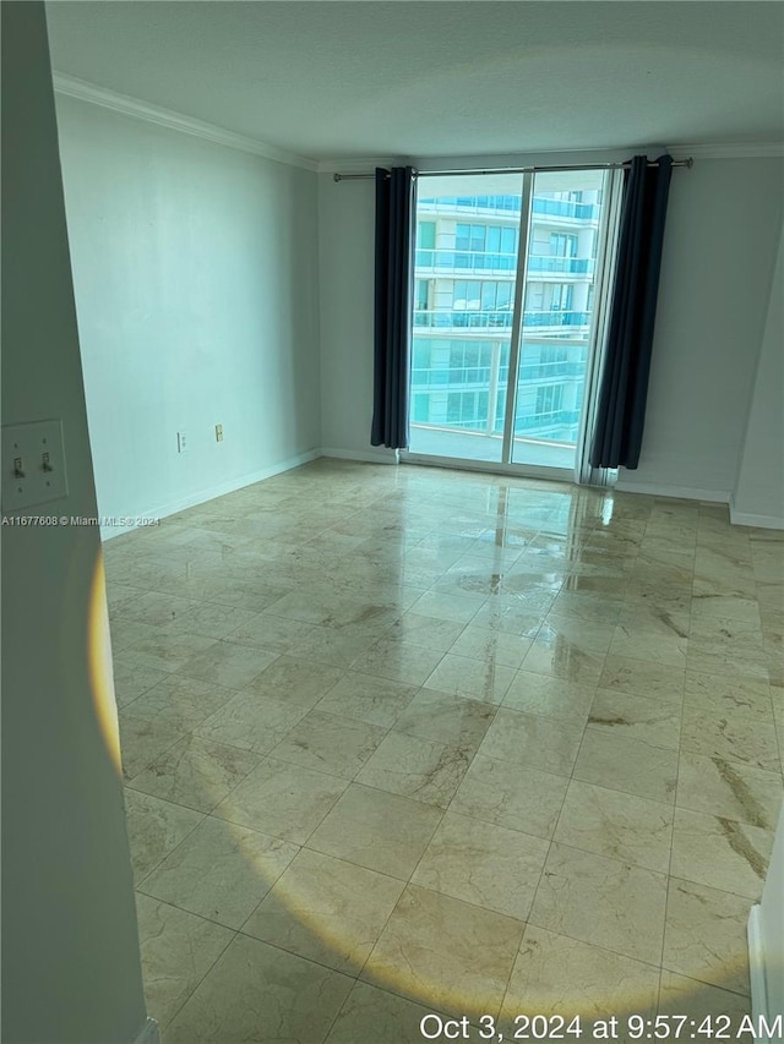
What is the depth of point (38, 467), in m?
0.926
